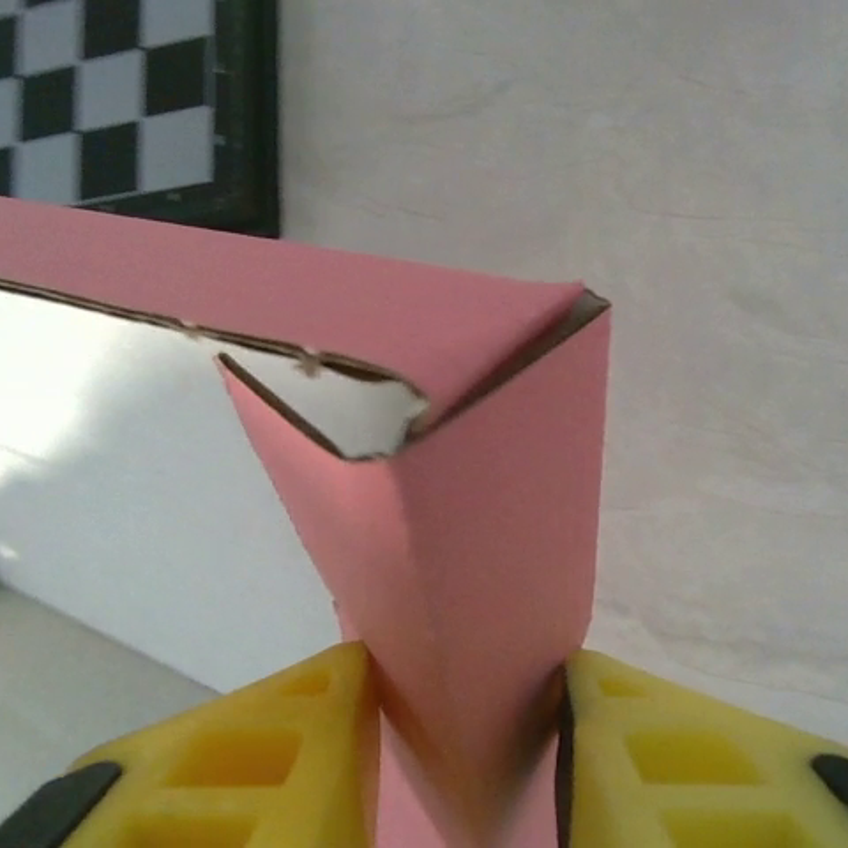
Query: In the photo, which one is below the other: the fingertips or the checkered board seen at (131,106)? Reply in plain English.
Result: The fingertips appear below the checkered board seen at (131,106) in the photo.
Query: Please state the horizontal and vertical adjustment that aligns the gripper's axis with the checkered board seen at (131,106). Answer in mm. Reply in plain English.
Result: Move 171 mm to the left and 63 mm up.
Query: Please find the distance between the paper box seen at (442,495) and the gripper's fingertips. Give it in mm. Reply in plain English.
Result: 41 mm in a straight line.
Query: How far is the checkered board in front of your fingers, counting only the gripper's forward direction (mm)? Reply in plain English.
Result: Something like 330 mm.
